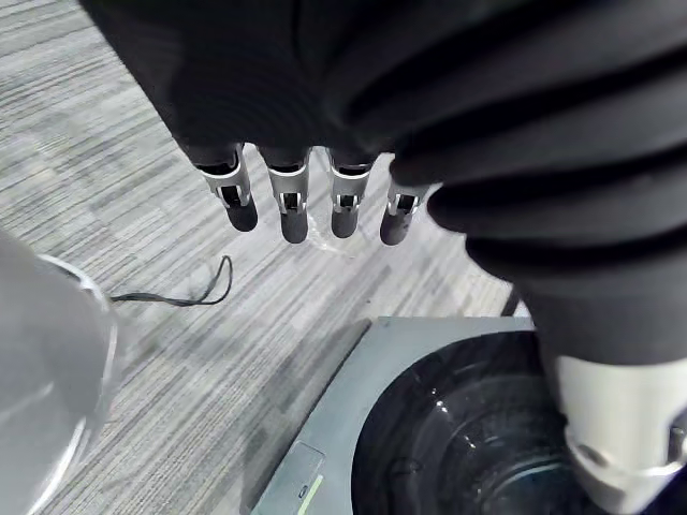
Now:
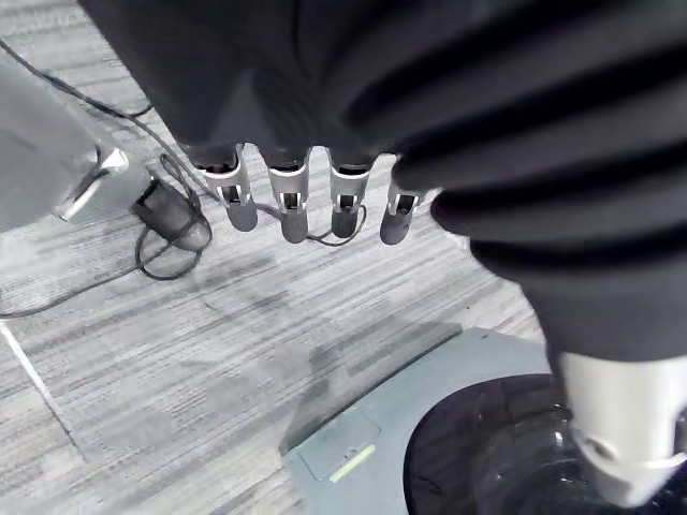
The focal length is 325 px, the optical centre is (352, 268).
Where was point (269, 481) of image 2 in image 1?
out of view
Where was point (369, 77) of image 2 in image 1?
on the gripper
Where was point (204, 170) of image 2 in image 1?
on the gripper
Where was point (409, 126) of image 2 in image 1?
on the gripper
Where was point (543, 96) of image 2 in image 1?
on the gripper
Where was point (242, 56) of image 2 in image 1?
on the gripper
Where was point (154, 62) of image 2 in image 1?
on the gripper
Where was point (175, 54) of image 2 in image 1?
on the gripper
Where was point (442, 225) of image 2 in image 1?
on the gripper
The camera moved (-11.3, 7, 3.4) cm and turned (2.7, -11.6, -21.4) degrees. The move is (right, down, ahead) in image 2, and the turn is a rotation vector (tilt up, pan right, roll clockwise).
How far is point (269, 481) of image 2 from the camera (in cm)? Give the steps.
Match in image 1: out of view, so can't triangulate
Depth ≈ 63.7 cm
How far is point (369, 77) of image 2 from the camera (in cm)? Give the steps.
Match in image 1: it moves with the camera, so can't triangulate
Depth ≈ 6.2 cm
